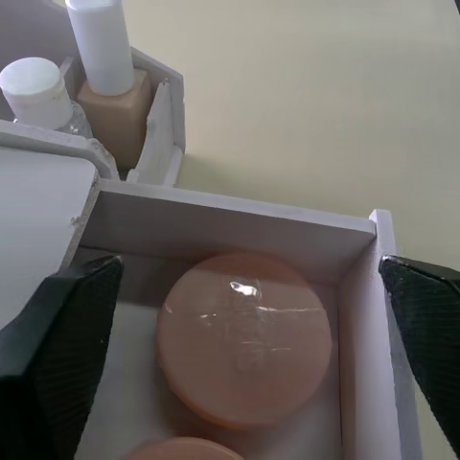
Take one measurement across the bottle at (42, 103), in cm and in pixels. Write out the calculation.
Physical span ≈ 2.2 cm
Opposite edges: (16, 115), (67, 92)
Span in pixels = √((67 − 16)² + (115 − 92)²) = 56 px
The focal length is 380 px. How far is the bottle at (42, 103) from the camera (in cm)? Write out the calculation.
Distance = focal length × physical span / span in pixels = 380 × 2.2 / 56 = 14.9 cm
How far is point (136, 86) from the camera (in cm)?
19.9
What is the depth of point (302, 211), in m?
0.12
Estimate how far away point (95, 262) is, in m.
0.09
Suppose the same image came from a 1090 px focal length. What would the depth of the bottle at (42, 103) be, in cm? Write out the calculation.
Distance = focal length × physical span / span in pixels = 1090 × 2.2 / 56 = 42.8 cm
